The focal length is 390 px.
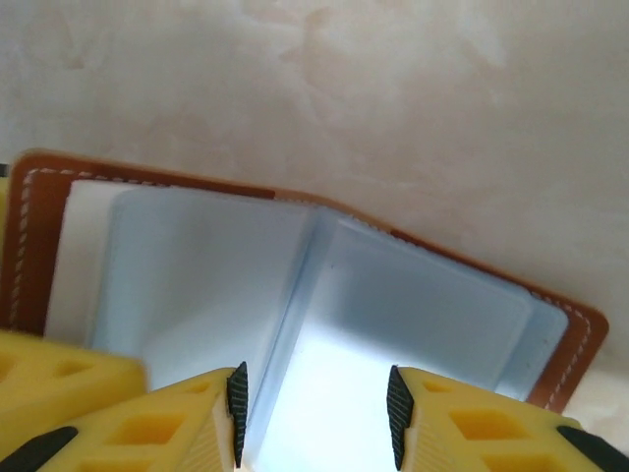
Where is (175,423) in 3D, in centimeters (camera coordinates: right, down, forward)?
(-2.6, 3.4, 7.0)

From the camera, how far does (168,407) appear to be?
71 mm

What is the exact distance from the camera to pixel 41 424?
0.202 feet

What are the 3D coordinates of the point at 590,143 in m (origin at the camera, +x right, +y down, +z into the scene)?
(0.068, -0.024, 0.095)

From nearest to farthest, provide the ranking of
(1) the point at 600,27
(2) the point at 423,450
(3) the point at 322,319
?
(2) the point at 423,450, (1) the point at 600,27, (3) the point at 322,319

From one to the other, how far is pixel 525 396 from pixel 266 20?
0.136 metres

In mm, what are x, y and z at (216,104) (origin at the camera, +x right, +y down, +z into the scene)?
(-33, -46, 132)

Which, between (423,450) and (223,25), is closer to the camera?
(423,450)

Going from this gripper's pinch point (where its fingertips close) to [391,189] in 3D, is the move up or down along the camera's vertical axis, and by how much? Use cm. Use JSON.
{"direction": "up", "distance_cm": 5.0}

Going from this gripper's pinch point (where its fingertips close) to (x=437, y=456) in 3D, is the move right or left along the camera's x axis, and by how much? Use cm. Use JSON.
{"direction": "right", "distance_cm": 1.8}

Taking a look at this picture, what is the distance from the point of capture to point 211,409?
0.070m

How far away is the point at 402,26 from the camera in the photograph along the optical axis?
0.107m

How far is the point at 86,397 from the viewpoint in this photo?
2.67 inches

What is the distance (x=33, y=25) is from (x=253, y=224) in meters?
0.134

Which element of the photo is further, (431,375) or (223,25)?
(223,25)

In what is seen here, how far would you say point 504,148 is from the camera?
4.01 inches

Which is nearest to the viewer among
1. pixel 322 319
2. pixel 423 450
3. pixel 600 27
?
pixel 423 450

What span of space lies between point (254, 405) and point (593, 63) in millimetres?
146

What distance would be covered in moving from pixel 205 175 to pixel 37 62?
0.095 m

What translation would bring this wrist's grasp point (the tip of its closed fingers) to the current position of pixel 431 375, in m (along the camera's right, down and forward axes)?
(0.025, -0.006, -0.011)

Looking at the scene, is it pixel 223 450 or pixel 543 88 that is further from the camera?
pixel 543 88

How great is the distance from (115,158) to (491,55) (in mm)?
136

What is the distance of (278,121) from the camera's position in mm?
124

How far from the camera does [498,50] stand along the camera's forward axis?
9.9cm

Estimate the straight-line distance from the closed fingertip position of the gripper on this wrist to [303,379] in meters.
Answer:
0.042

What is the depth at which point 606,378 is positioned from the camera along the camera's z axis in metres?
0.101

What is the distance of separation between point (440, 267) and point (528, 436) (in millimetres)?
54
